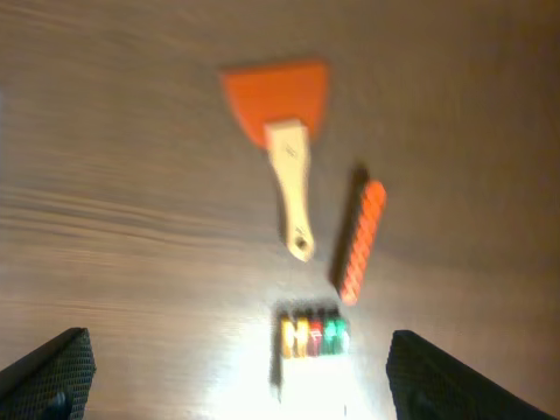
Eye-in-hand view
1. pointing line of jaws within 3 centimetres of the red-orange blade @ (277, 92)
No.
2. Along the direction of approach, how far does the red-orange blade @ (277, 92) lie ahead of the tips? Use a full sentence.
The red-orange blade @ (277, 92) lies ahead of the gripper tips, along the gripper axis, by 29.4 centimetres.
